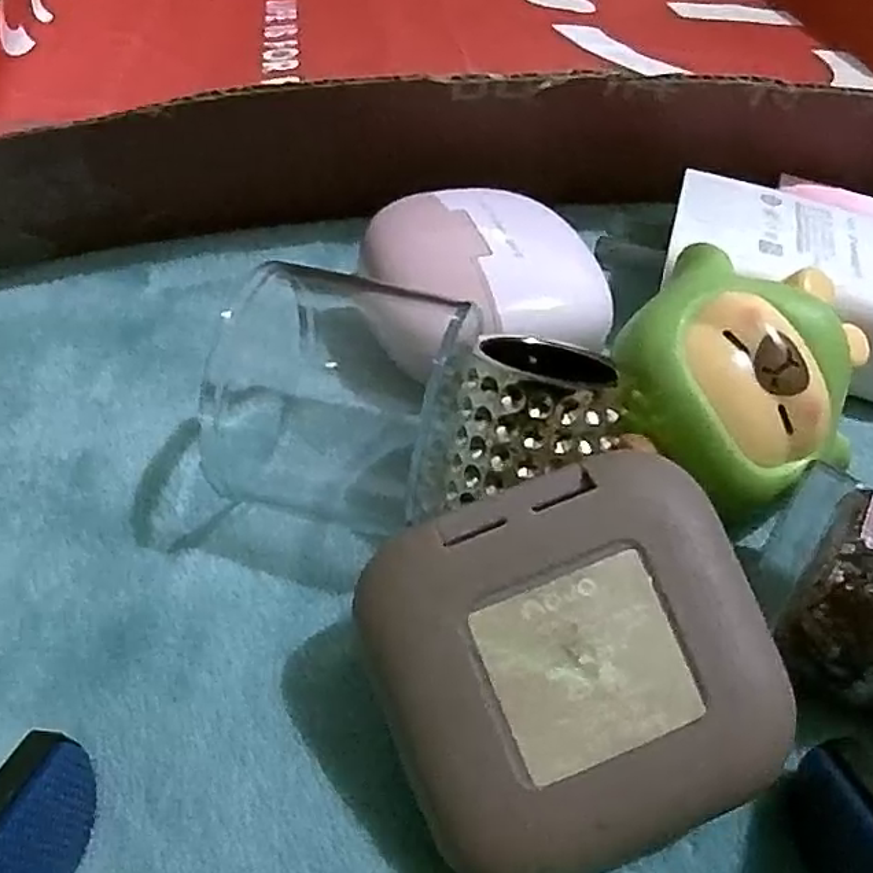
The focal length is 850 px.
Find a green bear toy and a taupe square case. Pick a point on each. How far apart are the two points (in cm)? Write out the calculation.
Green bear toy: at (733, 396), depth ≈ 12.1 cm
Taupe square case: at (568, 678), depth ≈ 9.6 cm
Offset in the image plane ≈ 4.6 cm
Depth offset = 12.1 - 9.6 = 2.5 cm
Distance = sqrt(offset in the image plane^2 + depth offset^2) = sqrt(4.6^2 + 2.5^2) = 5.2 cm
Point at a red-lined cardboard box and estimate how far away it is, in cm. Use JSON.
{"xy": [516, 26], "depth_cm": 28.6}
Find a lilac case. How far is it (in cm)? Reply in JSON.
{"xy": [486, 265], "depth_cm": 14.8}
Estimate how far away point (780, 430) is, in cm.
12.2
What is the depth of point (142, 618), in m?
0.126
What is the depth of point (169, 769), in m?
0.110
